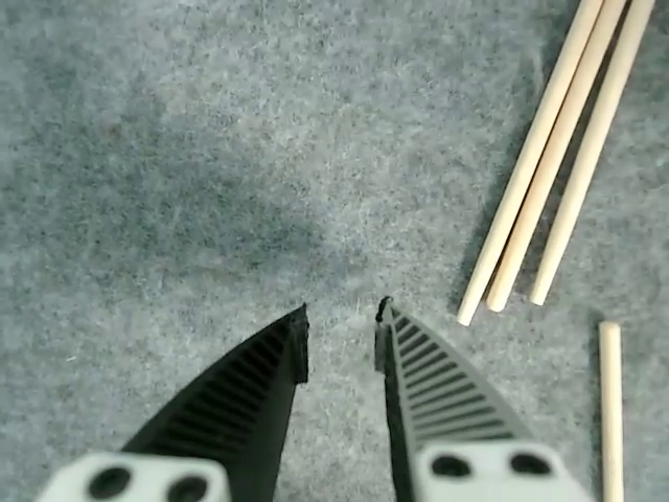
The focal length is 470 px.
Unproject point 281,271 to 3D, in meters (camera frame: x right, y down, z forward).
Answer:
(-0.017, 0.006, 0.155)

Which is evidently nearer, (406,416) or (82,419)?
(406,416)

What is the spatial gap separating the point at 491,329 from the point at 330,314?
52mm

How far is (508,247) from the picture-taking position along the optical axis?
14.5cm

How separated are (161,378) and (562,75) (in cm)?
15.9

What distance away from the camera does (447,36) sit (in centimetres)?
14.1

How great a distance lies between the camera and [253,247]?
154mm

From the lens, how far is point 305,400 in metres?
0.16

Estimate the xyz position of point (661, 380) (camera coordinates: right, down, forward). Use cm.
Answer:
(10.2, 4.0, 14.8)

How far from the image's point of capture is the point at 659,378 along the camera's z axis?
148 mm

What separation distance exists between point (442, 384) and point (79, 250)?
0.13 m

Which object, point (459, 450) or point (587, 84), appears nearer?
point (459, 450)

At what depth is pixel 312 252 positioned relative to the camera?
0.502 ft

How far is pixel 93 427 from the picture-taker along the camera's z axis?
0.17m

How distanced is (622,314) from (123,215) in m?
0.16

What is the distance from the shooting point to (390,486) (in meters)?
0.16

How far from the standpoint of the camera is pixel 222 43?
0.15 metres

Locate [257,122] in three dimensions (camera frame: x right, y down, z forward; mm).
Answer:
(-24, -41, 149)

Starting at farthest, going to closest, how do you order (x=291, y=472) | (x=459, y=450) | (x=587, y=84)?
(x=291, y=472), (x=587, y=84), (x=459, y=450)

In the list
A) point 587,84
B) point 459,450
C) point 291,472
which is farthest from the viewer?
point 291,472

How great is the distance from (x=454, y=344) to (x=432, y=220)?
4.1 cm

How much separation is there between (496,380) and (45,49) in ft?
0.59
